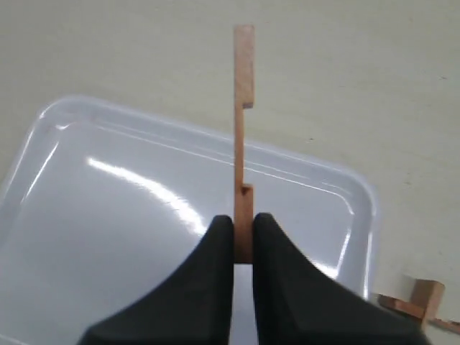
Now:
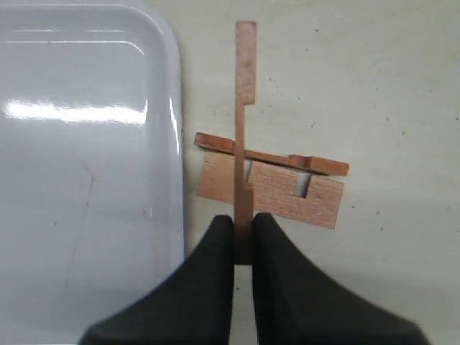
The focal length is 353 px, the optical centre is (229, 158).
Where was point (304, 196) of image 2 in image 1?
out of view
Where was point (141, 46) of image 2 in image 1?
[344, 198]
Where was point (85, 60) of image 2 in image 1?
[302, 196]
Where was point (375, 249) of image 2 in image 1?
out of view
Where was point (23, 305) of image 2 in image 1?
out of view
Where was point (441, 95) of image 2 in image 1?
out of view
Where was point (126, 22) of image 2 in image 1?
[338, 179]
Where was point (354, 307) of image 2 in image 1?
on the gripper
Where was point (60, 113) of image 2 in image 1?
hidden
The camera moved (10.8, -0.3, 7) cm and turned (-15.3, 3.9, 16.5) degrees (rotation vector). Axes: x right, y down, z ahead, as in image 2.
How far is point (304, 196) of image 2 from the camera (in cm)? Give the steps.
In image 1: out of view, so can't triangulate
Estimated depth ≈ 19.2 cm
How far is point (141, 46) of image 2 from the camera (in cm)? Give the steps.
In image 1: (344, 198)
Lens distortion: small
With the camera's turn undone = (344, 198) rotated by (15.3, -3.9, -16.5) degrees = (313, 73)
Disparity in x = 313 - 141 = 172 px
Pixels from centre = 313 - 229 = 84 px
Depth = (focal length · move right - pixels from centre · move ahead) / disparity = (353 · 10.8 - 84 · 7) / 172 = (3812.4 - 588) / 172 = 3224.4 / 172 = 18.7 cm
